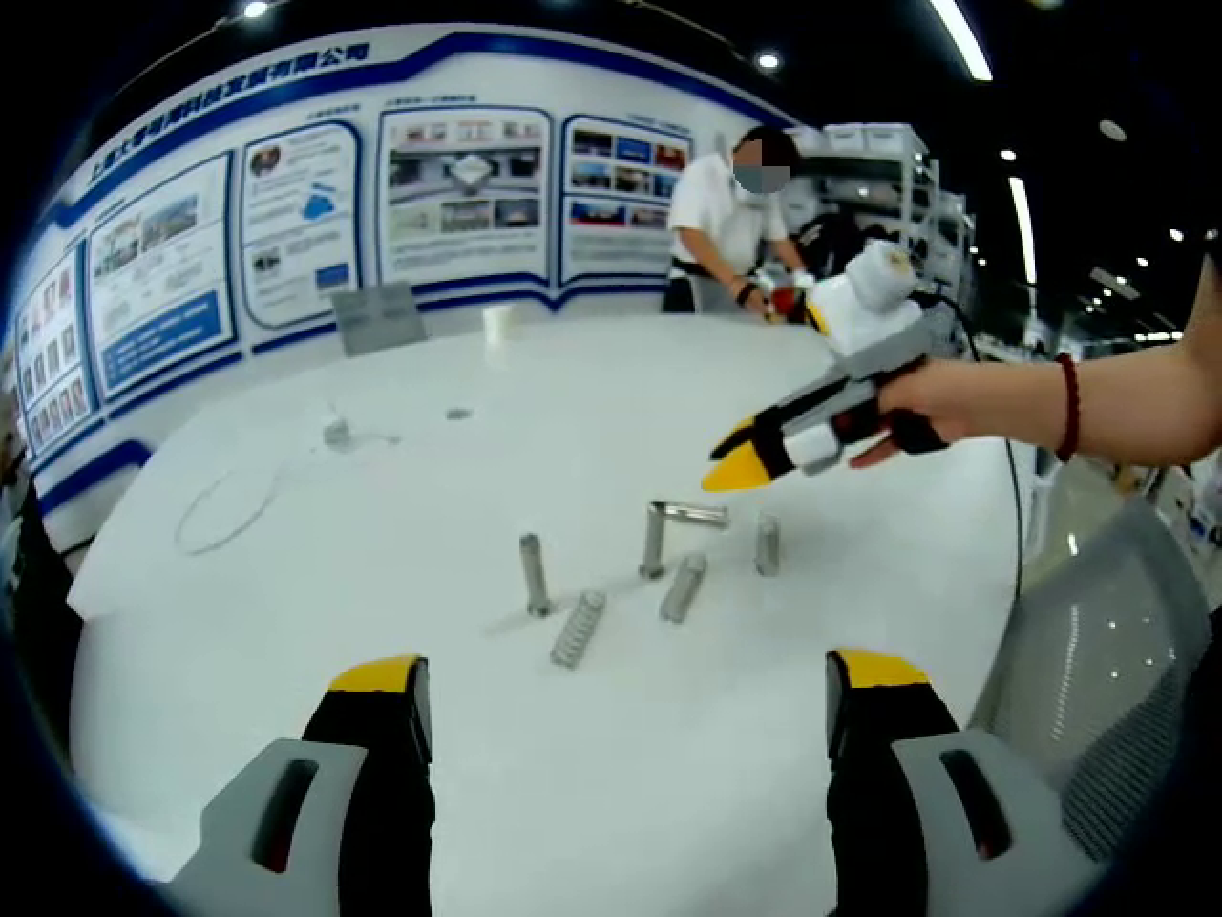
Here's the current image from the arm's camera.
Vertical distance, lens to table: 20.2 centimeters.
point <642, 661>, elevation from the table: 0.0 centimeters.
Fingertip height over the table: 9.4 centimeters.
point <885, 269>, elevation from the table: 21.6 centimeters.
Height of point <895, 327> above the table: 18.4 centimeters.
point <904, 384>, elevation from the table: 15.1 centimeters.
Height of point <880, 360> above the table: 16.2 centimeters.
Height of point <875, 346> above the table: 17.0 centimeters.
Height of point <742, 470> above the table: 7.2 centimeters.
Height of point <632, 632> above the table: 0.0 centimeters.
